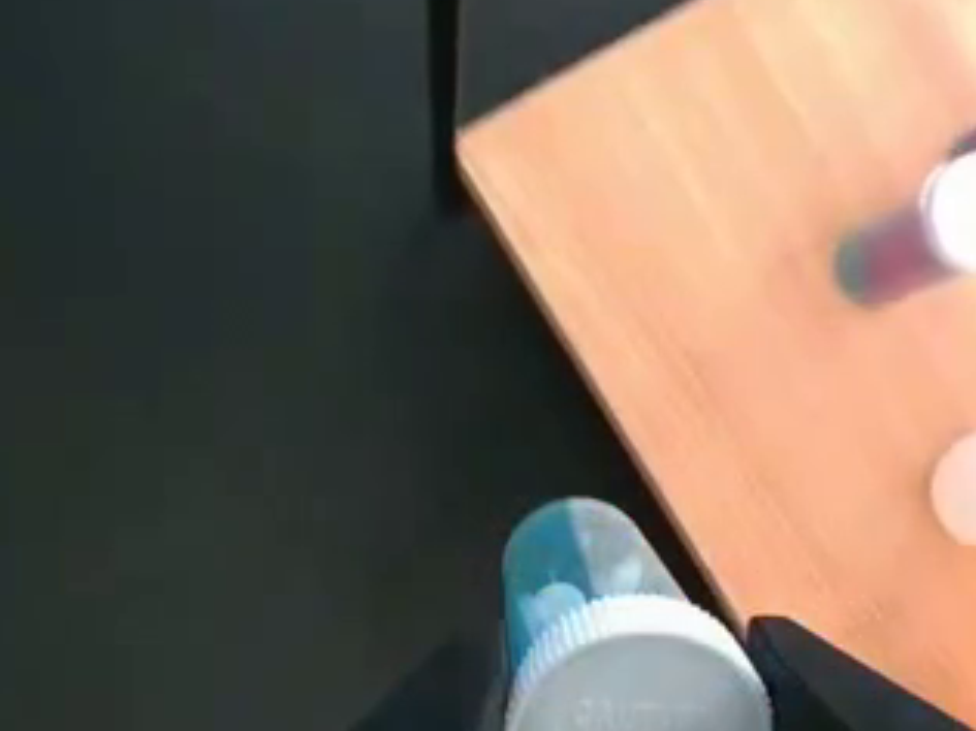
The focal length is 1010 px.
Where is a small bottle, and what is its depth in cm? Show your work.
Pixel: (965, 230)
Opposite edges: (923, 188), (953, 276)
Size in pixels = √((953 − 923)² + (276 − 188)²) = 93 px
Actual size ≈ 2.1 cm
Distance from the camera = focal length × actual size ÷ size in pixels = 1010 × 2.1 ÷ 93 = 22.8 cm
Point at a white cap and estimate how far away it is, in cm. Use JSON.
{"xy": [639, 723], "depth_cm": 9.2}
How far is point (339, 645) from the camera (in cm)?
31.9
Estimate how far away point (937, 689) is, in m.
0.293
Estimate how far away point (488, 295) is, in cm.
32.4
